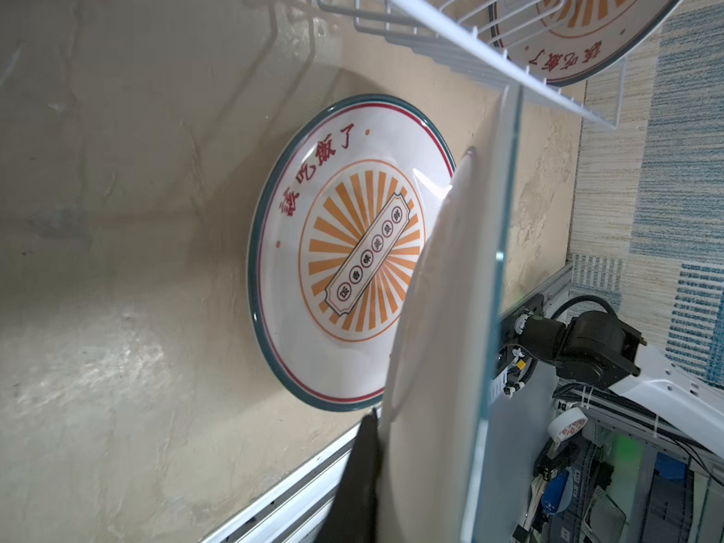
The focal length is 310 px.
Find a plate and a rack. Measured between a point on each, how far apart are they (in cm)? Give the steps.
Plate: pixel (356, 188), depth: about 21.0 cm
Rack: pixel (446, 24), depth: about 9.5 cm
Offset in the image plane: about 4.8 cm
Depth offset = 21.0 - 9.5 = 11.5 cm
Distance = sqrt(offset in the image plane^2 + depth offset^2) = sqrt(4.8^2 + 11.5^2) = 12.5 cm
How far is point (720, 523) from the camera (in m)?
0.594
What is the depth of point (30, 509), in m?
0.128
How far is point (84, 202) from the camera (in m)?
0.126
